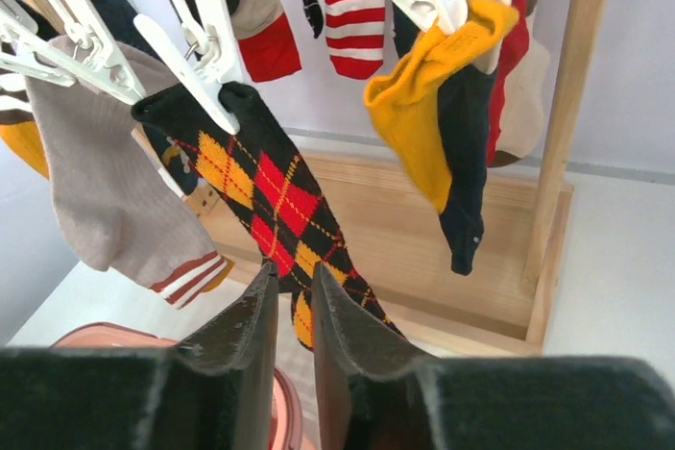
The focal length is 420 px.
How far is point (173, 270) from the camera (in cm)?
35.0
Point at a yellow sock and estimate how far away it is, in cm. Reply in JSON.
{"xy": [401, 93], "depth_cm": 16.0}
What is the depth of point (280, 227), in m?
0.200
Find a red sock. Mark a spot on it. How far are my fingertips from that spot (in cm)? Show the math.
Where the fingertips would meet: at (294, 271), depth ≈ 14.9 cm
Red sock: at (356, 45), depth ≈ 51.4 cm
Ahead = object depth − fingertip depth = 51.4 − 14.9 = 36.5 cm
Right of the fingertips ≈ 7.3 cm
Down from the fingertips ≈ -23.9 cm
Distance = √(ahead² + right² + down²) = √(36.5² + 7.3² + (-23.9)²) = 44.2 cm
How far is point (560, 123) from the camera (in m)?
0.288
